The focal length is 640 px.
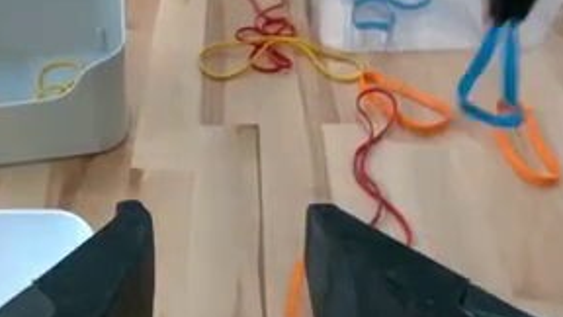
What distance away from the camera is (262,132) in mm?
449

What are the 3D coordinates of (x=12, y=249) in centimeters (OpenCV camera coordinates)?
(-13.1, 4.5, 29.5)

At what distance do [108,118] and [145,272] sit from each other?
338mm

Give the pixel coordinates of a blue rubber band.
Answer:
(495, 75)

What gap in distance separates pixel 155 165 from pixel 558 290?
0.244 meters

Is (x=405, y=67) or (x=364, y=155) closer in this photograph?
(x=364, y=155)

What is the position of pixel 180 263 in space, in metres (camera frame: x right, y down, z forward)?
(-0.059, 0.060, 0.365)

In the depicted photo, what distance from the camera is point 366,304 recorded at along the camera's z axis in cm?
8.3

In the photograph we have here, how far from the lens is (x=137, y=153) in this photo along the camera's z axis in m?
0.429

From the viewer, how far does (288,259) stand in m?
0.373

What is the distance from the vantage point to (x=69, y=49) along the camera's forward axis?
498 millimetres

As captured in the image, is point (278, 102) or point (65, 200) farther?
point (278, 102)

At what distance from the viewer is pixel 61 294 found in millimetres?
70

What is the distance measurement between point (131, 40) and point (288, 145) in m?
0.181

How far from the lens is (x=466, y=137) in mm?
452

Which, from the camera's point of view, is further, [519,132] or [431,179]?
[519,132]

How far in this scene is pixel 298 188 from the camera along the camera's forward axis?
412 millimetres

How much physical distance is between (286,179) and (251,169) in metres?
0.024
